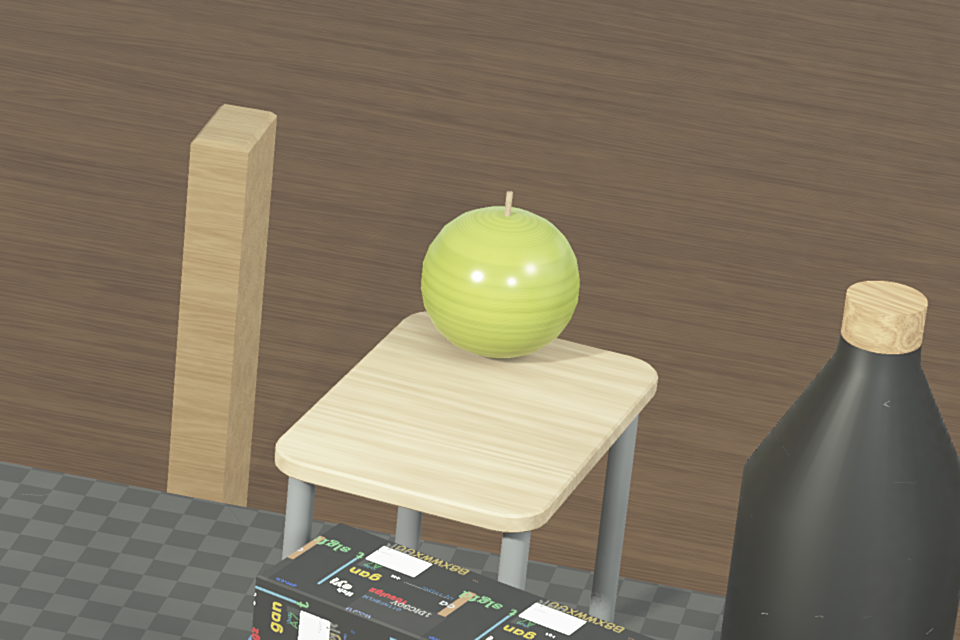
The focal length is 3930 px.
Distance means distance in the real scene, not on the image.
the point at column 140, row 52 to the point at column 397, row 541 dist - 2.73 meters
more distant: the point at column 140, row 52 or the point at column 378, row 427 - the point at column 140, row 52
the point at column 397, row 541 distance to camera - 1.68 meters
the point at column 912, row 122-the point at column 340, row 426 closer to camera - the point at column 340, row 426
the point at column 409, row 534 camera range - 1.68 meters
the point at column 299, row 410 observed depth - 3.57 meters
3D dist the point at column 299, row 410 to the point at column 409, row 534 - 1.90 meters
